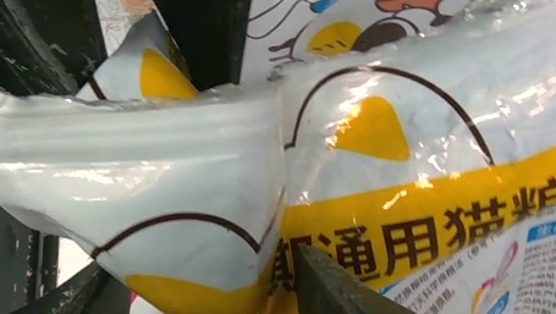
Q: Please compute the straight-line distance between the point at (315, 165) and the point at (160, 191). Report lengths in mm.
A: 59
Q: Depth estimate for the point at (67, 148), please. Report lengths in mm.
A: 91
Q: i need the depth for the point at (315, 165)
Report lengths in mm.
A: 145
